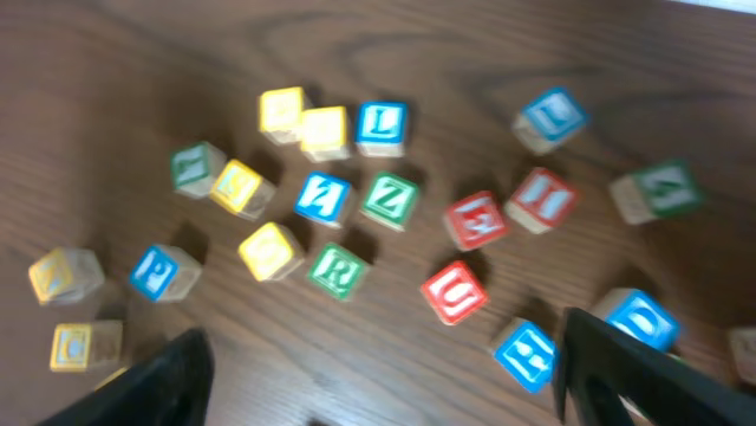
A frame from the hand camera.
How far forward until the jaws are level with the cube at x=66, y=276?
[1] 21.3 inches [2] 11.8 inches [3] 6.5 inches
3
Tell me which way, left or right, the TCP should go for the cube at x=66, y=276.
[1] right [2] left
2
